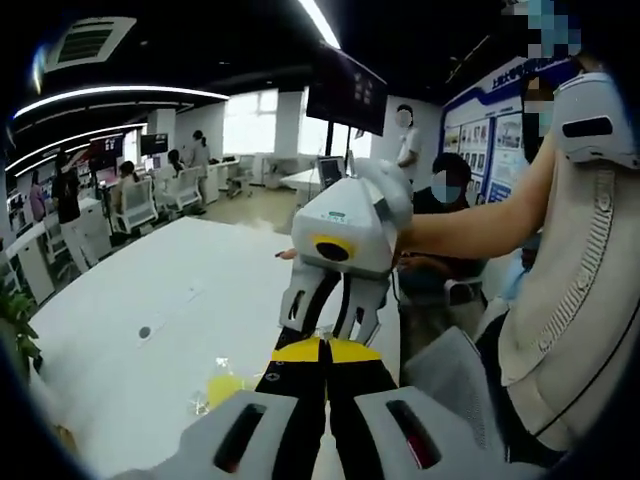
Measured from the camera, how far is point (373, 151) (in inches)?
165.96

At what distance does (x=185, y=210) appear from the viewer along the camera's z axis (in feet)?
9.777

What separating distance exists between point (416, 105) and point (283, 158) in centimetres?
330.3

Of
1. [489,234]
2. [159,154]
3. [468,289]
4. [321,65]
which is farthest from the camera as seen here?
[159,154]

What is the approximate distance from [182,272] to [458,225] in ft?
2.511

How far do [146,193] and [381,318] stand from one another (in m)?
2.782

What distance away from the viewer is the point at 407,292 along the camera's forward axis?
3.653 feet

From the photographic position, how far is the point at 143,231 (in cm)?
210.9

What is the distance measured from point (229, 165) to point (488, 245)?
16.457 feet

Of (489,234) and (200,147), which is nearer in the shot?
(489,234)

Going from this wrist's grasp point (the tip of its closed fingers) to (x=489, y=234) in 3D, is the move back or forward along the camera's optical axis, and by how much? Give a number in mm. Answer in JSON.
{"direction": "forward", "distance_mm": 86}

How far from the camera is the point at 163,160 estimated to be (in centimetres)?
273.9

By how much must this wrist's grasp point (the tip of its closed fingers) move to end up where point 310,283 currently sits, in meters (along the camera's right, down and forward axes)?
(-0.008, -0.014, 0.049)

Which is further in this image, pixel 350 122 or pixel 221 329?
pixel 350 122

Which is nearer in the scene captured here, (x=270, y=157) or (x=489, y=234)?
(x=489, y=234)

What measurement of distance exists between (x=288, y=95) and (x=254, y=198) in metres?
2.703

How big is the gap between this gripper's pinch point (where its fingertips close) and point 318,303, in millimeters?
55

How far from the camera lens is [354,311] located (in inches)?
6.56

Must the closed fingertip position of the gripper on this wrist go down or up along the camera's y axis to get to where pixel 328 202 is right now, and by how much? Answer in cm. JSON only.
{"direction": "up", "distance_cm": 7.4}

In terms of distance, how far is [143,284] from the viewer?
1.659 ft

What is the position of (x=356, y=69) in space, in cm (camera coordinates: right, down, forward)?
(15.1, -78.8, 73.8)

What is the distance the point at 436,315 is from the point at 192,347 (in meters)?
1.554

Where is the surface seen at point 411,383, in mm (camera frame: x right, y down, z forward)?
(173, 282, 321)

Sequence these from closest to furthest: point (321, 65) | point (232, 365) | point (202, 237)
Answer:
point (232, 365)
point (321, 65)
point (202, 237)

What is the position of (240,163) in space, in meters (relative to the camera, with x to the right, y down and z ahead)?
(-1.949, -1.790, 4.474)

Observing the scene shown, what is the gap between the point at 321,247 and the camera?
0.138 meters

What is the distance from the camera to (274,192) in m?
4.835
